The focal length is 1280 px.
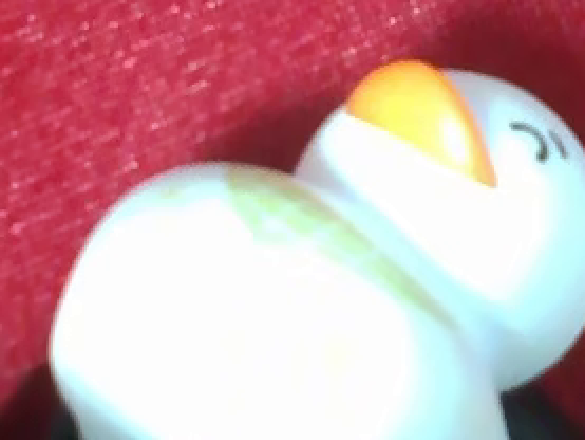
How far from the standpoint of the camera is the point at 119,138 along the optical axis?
11.8 cm

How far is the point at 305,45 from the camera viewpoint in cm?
11.7

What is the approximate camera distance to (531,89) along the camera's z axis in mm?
120

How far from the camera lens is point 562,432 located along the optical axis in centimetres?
10.6

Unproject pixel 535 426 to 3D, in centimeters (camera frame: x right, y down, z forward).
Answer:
(2.0, 1.7, 10.7)

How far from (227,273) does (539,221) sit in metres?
0.03

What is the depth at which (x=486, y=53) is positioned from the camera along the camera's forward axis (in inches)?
4.69

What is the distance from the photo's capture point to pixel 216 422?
9.2cm

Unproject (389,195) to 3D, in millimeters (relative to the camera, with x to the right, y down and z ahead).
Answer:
(8, -2, 102)

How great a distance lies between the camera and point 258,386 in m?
0.09

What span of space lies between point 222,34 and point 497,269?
0.03 meters

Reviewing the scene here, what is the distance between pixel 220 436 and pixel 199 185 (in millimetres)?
19

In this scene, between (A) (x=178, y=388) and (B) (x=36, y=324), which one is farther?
(B) (x=36, y=324)

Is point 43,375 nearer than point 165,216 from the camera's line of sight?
No

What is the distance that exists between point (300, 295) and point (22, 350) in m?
0.04

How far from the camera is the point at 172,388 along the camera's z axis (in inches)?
3.67

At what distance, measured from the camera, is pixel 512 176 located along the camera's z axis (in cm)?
10.2

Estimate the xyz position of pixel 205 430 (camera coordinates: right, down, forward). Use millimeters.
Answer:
(-6, 15, 92)

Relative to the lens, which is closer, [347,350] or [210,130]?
[347,350]
